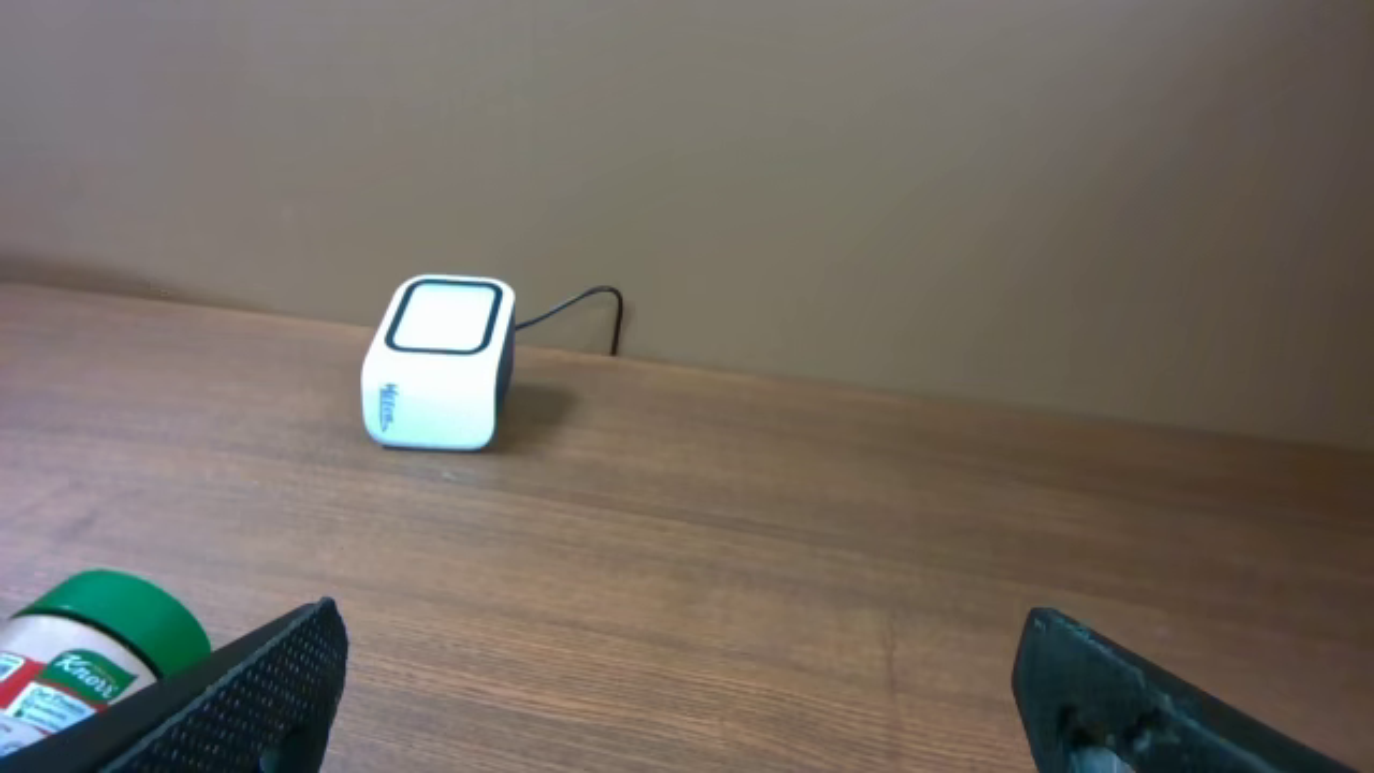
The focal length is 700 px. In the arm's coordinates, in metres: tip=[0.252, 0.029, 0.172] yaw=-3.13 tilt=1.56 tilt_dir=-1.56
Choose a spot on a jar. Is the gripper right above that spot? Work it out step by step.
Jar: at (108, 634)
Where the gripper would land: below the picture
Gap right in the picture ≈ -0.195 m
Gap up in the picture ≈ 0.111 m
Picture right, in the arm's axes = (cos(yaw), sin(yaw)) = (cos(-3.13), sin(-3.13)) = (-1.000, -0.012)
Picture up, in the arm's axes = (-sin(yaw), cos(yaw)) = (0.012, -1.000)
Move = gap right × picture right + gap up × picture up = -0.195 × (-1.000, -0.012) + 0.111 × (0.012, -1.000) = (0.196, -0.109) m
Target = tip + move = (0.252, 0.029) + (0.196, -0.109) = (0.448, -0.080) m
Distance to move = √(0.196² + (-0.109)²) = 0.224 m
Lined up (within 0.02 m)? 0.224 ≥ 0.02, so no
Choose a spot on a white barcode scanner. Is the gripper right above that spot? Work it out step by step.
White barcode scanner: at (441, 355)
Where the gripper would land: below the picture
Gap right in the picture ≈ -0.155 m
Gap up in the picture ≈ 0.363 m
Picture right, in the arm's axes = (cos(yaw), sin(yaw)) = (cos(-3.13), sin(-3.13)) = (-1.000, -0.012)
Picture up, in the arm's axes = (-sin(yaw), cos(yaw)) = (0.012, -1.000)
Move = gap right × picture right + gap up × picture up = -0.155 × (-1.000, -0.012) + 0.363 × (0.012, -1.000) = (0.159, -0.361) m
Target = tip + move = (0.252, 0.029) + (0.159, -0.361) = (0.411, -0.332) m
Distance to move = √(0.159² + (-0.361)²) = 0.394 m
Lined up (within 0.02 m)? 0.394 ≥ 0.02, so no
